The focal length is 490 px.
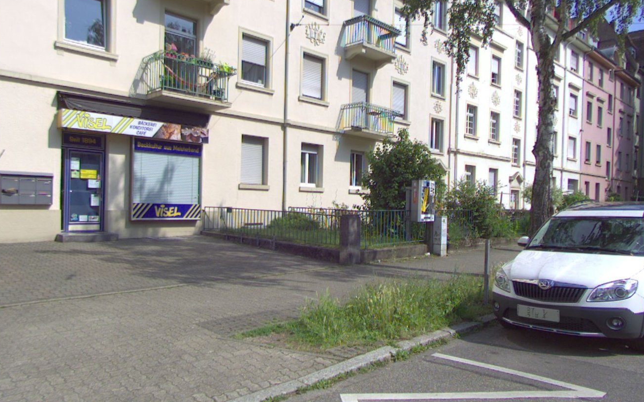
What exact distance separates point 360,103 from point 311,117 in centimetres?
215

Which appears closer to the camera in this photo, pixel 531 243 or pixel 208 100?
pixel 531 243

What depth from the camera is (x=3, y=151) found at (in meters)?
10.8

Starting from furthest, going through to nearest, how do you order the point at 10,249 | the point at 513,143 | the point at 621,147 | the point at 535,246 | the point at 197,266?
the point at 621,147
the point at 513,143
the point at 10,249
the point at 197,266
the point at 535,246

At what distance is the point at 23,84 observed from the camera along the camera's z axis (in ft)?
36.5

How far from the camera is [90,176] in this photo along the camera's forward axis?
12591mm

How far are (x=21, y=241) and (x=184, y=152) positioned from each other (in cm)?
497

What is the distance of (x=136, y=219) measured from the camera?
1305 cm

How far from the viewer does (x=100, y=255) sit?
10001 millimetres

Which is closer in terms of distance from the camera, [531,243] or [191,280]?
[531,243]

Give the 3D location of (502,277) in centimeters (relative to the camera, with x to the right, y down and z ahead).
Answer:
(222, 91, 627)

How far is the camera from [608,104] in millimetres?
45862

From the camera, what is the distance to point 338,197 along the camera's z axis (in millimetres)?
19544

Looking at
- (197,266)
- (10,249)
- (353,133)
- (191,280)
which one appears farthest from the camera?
(353,133)

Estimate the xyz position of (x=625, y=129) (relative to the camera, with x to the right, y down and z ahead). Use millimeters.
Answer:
(29222, -6715, 50333)

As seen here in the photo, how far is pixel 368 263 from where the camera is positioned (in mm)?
11025

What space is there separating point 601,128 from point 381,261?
4059 cm

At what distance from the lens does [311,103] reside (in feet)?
60.3

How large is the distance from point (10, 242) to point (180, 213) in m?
4.56

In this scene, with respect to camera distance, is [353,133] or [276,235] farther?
[353,133]

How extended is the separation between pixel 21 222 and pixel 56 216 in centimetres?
311

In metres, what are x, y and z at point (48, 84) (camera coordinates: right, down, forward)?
(-6.74, -2.77, 11.51)

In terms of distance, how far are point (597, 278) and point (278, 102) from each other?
13242 millimetres
